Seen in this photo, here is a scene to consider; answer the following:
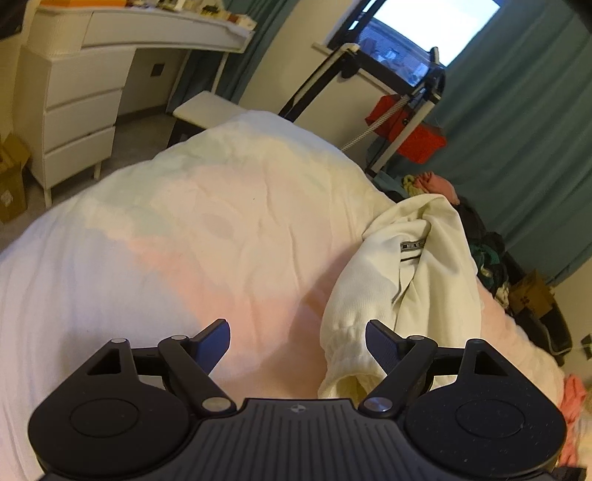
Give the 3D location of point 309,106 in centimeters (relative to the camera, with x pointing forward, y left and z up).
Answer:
(156.2, -7.3, 96.3)

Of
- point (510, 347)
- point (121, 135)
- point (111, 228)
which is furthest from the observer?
point (121, 135)

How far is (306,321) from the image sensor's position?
296 mm

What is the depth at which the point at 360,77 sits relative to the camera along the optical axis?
137.2 centimetres

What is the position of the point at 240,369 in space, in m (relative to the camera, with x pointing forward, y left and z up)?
(0.227, 0.051, -0.097)

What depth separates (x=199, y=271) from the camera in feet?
0.836

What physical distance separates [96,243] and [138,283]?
0.060 meters

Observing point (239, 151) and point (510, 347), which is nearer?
point (239, 151)

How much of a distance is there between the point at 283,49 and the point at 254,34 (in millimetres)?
234

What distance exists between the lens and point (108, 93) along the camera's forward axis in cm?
71.1

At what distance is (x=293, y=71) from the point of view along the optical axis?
1.463m

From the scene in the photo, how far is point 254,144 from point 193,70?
1.568m

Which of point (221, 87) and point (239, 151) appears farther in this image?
point (221, 87)

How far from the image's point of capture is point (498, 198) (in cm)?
137.2

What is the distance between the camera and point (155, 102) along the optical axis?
1473mm

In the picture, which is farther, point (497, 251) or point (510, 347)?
point (497, 251)

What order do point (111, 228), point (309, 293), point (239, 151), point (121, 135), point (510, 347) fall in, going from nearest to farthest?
point (111, 228)
point (309, 293)
point (239, 151)
point (510, 347)
point (121, 135)

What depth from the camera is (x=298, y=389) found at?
24.2cm

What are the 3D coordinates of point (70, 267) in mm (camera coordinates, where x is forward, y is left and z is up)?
(178, 196, -7)

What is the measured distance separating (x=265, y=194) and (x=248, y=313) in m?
0.187

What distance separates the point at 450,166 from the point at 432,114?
1.091 ft

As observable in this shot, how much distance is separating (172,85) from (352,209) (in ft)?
5.799

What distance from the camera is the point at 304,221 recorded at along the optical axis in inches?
15.60
